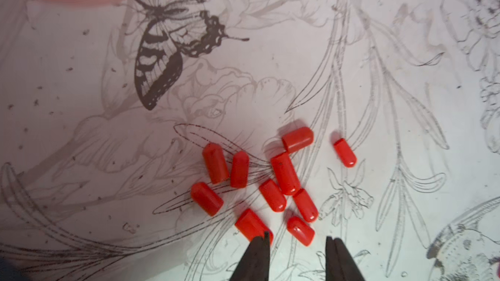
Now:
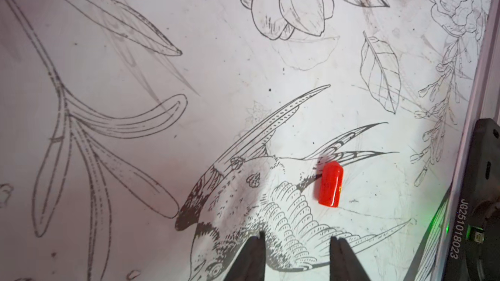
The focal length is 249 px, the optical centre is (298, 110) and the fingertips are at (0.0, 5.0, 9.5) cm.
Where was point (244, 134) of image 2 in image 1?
[468, 211]
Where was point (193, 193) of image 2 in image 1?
[437, 238]
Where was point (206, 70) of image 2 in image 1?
[457, 162]
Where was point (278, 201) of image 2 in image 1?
[477, 265]
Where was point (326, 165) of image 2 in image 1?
out of view
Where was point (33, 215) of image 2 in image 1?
[377, 218]
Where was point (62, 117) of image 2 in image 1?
[396, 169]
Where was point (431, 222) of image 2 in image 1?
out of view
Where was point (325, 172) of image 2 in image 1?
out of view
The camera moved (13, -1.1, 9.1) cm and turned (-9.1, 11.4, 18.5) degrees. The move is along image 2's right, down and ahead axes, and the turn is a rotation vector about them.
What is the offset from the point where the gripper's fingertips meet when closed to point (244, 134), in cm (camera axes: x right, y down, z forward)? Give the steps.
Same point in image 1: (468, 211)
Lens distortion: small
With the camera's turn undone = (468, 211) rotated by (9.1, -11.4, -18.5) degrees = (413, 117)
Shift in x = 413 - 244 = 169 px
Pixels from centre = 413 - 298 = 115 px
Depth = (focal length * move right - pixels from centre * move ahead) / shift = (249 * 13 - 115 * 9.1) / 169 = (3237 - 1046.5) / 169 = 2190.5 / 169 = 13.0 cm
Right of the camera = (x - centre x) * depth / focal length = (244 - 298) * 13.0 / 249 = -2.8 cm
Down from the camera = (y - centre y) * depth / focal length = (134 - 110) * 13.0 / 249 = 1.3 cm
Offset = (right, down, depth) - fingertips = (-2.8, 1.3, 13.0) - (0.0, 5.0, 9.5) = (-2.8, -3.7, 3.5) cm
Is that point where the fingertips would close? no
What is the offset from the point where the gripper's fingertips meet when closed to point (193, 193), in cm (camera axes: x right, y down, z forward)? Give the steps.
Same point in image 1: (437, 238)
Lens distortion: small
With the camera's turn undone = (437, 238) rotated by (9.1, -11.4, -18.5) degrees = (396, 148)
Shift in x = 396 - 193 = 203 px
Pixels from centre = 396 - 298 = 98 px
Depth = (focal length * move right - pixels from centre * move ahead) / shift = (249 * 13 - 98 * 9.1) / 203 = (3237 - 891.8) / 203 = 2345.2 / 203 = 11.6 cm
Right of the camera ~ -4.9 cm
Down from the camera ~ 3.6 cm
Offset = (right, down, depth) - fingertips = (-4.9, 3.6, 11.6) - (0.0, 5.0, 9.5) = (-4.9, -1.4, 2.1) cm
Is that point where the fingertips would close? no
